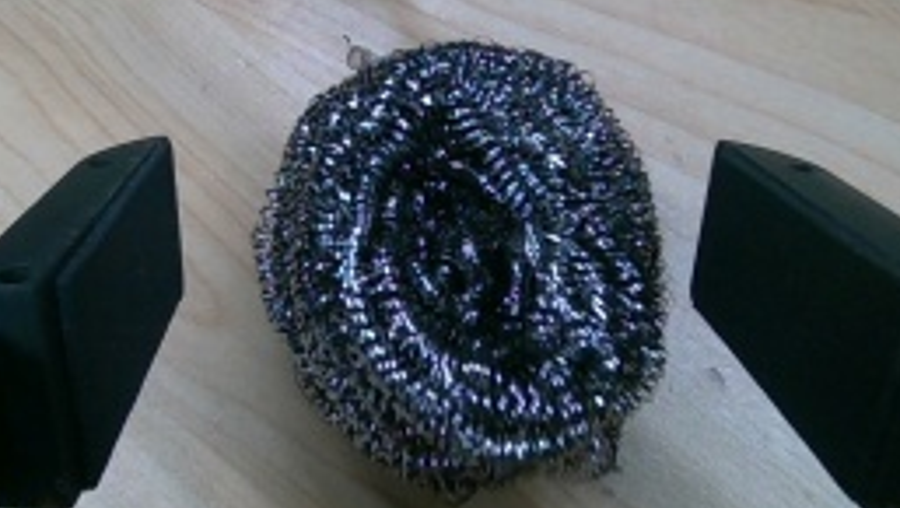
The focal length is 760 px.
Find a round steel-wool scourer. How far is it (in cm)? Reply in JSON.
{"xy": [457, 243], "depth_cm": 9.8}
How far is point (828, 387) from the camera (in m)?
0.076
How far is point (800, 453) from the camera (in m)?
0.127
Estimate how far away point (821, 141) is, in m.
0.150
